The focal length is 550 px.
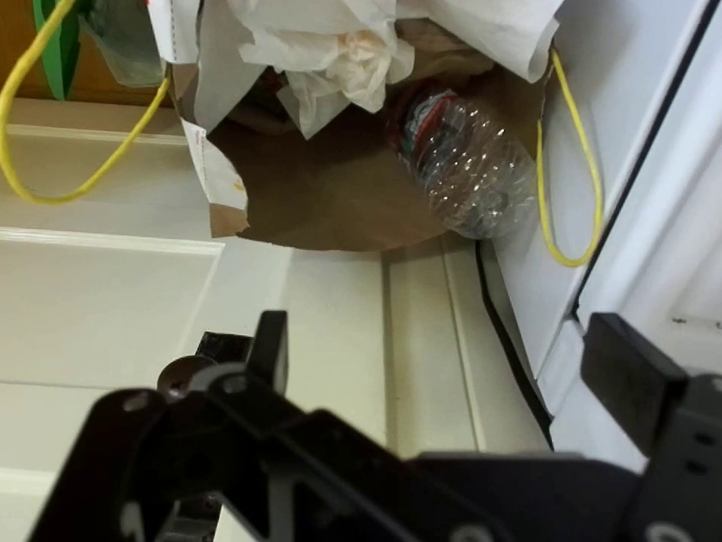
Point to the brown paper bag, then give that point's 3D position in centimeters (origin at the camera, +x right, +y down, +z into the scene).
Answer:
(326, 196), at (-2.9, -6.2, 45.9)

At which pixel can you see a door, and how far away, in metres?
(33, 302), 0.635 metres

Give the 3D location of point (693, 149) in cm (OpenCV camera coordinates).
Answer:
(14.1, -5.2, 24.3)

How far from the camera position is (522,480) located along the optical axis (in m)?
0.09

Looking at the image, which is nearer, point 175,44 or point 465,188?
point 175,44

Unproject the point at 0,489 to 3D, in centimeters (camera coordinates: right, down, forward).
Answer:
(-29.6, 18.0, 43.7)

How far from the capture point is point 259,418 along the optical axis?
0.332ft

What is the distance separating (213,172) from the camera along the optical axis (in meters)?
0.32

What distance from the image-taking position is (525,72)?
0.33 metres

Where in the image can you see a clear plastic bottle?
(475,168)

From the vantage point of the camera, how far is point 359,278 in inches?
19.54

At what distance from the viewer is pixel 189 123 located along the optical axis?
29.4cm

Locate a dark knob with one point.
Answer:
(182, 375)

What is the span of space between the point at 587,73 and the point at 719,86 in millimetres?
117

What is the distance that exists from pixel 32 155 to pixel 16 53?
30.7 centimetres

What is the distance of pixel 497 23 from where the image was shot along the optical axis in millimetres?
308

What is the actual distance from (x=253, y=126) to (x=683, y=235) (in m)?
0.34

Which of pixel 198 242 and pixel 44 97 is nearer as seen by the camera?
pixel 198 242

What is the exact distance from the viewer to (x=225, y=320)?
62.3cm

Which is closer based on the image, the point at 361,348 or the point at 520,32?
the point at 520,32

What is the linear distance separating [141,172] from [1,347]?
0.43 metres
